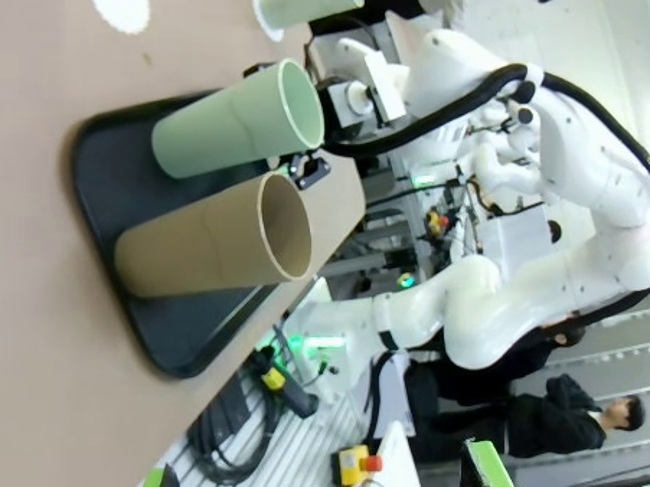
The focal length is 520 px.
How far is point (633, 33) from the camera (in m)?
3.253
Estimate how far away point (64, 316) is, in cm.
37.0
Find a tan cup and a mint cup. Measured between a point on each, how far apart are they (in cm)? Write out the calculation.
Tan cup: pixel (242, 237), depth ≈ 35.7 cm
Mint cup: pixel (264, 117), depth ≈ 42.5 cm
Offset in the image plane ≈ 11.1 cm
Depth offset = 42.5 - 35.7 = 6.8 cm
Total distance = √(offset in the image plane² + depth offset²) = √(11.1² + 6.8²) = 13.0 cm
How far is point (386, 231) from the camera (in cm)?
217.5
